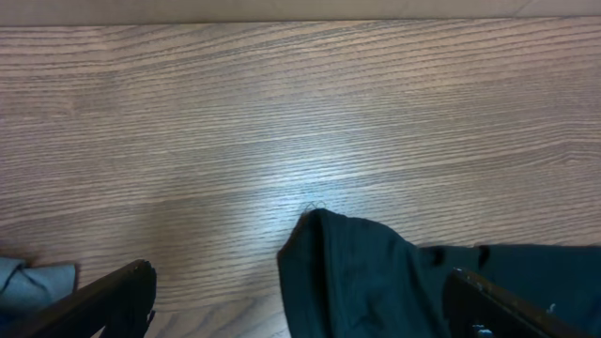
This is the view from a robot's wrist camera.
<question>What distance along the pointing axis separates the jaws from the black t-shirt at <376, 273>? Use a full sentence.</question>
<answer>In the pointing direction, the distance still to close between the jaws and the black t-shirt at <376, 273> is 11.1 cm.</answer>
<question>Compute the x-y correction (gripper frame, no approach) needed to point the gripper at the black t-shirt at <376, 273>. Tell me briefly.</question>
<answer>It's 6.0 cm right and 10.9 cm down.</answer>
